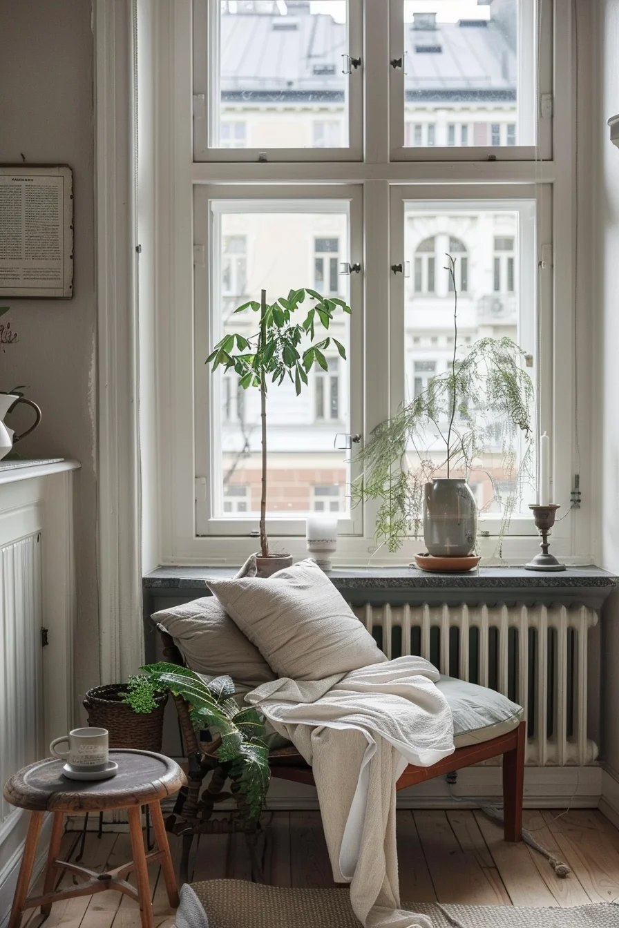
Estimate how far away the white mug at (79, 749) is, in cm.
203.5
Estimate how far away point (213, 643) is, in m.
2.508
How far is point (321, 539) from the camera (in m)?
3.004
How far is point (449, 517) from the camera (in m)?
2.975
